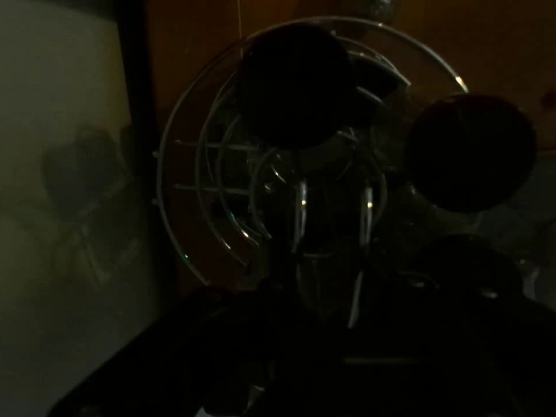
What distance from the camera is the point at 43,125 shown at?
0.261m

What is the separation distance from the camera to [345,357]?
0.306 ft

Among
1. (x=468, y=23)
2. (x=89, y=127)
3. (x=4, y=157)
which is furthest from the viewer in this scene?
(x=468, y=23)

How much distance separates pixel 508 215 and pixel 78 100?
15.26 inches

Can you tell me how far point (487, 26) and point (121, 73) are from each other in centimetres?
31.4

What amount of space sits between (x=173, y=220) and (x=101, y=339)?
0.131 meters

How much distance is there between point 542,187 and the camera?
407mm

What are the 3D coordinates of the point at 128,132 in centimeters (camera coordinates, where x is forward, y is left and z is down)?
(38.3, 13.8, -7.0)

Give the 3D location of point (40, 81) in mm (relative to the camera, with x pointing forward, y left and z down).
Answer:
(257, 149, -80)

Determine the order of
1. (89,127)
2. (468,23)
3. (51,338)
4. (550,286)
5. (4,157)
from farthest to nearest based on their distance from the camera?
(550,286) → (468,23) → (89,127) → (51,338) → (4,157)

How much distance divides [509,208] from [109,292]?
0.369 meters

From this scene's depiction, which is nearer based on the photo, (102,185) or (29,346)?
(29,346)

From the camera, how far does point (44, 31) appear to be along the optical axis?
0.859 ft

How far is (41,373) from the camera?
0.843 feet

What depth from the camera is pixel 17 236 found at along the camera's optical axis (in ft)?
0.772

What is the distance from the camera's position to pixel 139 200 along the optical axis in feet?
1.341

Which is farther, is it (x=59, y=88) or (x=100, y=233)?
(x=100, y=233)

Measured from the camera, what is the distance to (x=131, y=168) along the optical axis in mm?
388

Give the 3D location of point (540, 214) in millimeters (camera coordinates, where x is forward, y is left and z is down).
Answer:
(414, -243, 6)

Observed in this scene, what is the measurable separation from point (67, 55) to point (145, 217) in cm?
17.7

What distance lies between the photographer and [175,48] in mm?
356

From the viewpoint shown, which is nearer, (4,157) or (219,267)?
(4,157)

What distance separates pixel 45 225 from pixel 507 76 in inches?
15.18
